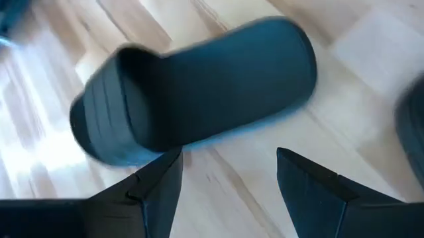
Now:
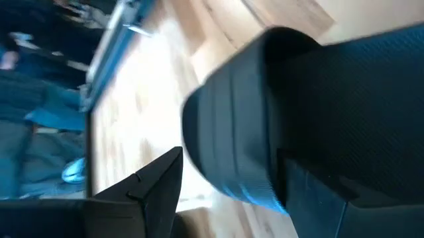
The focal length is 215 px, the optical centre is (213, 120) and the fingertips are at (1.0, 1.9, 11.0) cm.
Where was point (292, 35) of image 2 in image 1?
[136, 52]
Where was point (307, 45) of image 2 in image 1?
[150, 57]
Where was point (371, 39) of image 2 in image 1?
[188, 53]
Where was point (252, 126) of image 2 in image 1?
[119, 112]
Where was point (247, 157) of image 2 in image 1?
[122, 127]
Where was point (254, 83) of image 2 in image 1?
[117, 86]
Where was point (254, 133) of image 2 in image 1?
[121, 116]
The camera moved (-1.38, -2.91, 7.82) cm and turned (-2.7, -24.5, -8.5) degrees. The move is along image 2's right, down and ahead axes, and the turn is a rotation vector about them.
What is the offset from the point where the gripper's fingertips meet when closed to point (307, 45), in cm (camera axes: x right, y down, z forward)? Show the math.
Match in image 1: (150, 57)
Lens distortion: small
Without the rotation = (150, 57) rotated by (2.7, 24.5, 8.5) degrees = (254, 46)
Shift in x = 254 - 307 = -53 px
Pixels from centre = 254 - 213 = 41 px
Depth = (focal length * move right - pixels from centre * move ahead) / shift = (215 * (-1.38) - 41 * 7.82) / (-53) = (-296.7 - 320.62) / (-53) = -617.32 / (-53) = 11.6 cm
Right of the camera = (x - centre x) * depth / focal length = (307 - 213) * 11.6 / 215 = 5.1 cm
Down from the camera = (y - centre y) * depth / focal length = (45 - 120) * 11.6 / 215 = -4.0 cm
Offset = (right, down, depth) - fingertips = (5.1, -4.0, 11.6) - (1.0, 1.9, 11.0) = (4.1, -5.9, 0.6) cm
Would closing now pinch that exact spot? no
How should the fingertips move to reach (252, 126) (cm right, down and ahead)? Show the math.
Match in image 1: (119, 112)
Lens distortion: small
Without the rotation = (119, 112) rotated by (2.7, 24.5, 8.5) degrees = (219, 97)
Shift in x = 219 - 252 = -33 px
Pixels from centre = 219 - 213 = 6 px
Depth = (focal length * move right - pixels from centre * move ahead) / shift = (215 * (-1.38) - 6 * 7.82) / (-33) = (-296.7 - 46.92) / (-33) = -343.62 / (-33) = 10.4 cm
Right of the camera = (x - centre x) * depth / focal length = (252 - 213) * 10.4 / 215 = 1.9 cm
Down from the camera = (y - centre y) * depth / focal length = (126 - 120) * 10.4 / 215 = 0.3 cm
Offset = (right, down, depth) - fingertips = (1.9, 0.3, 10.4) - (1.0, 1.9, 11.0) = (0.9, -1.6, -0.6) cm
Would closing now pinch that exact spot? maybe
